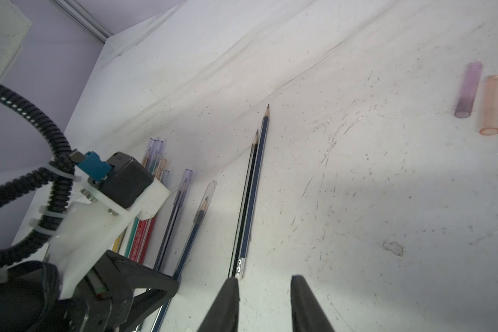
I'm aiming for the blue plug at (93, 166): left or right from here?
left
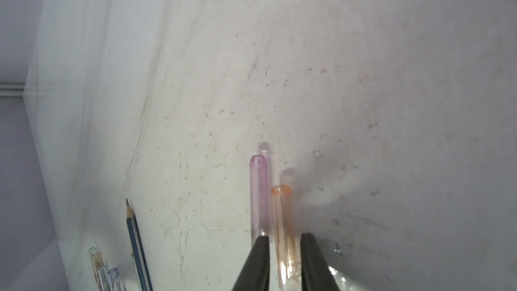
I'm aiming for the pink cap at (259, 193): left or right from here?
left
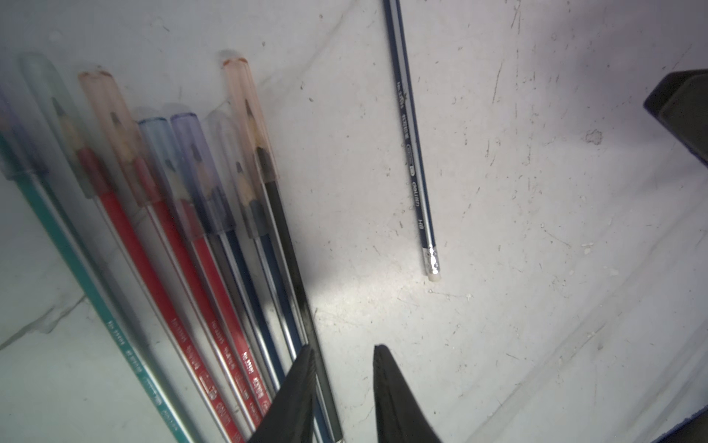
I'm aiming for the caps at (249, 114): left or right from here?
left
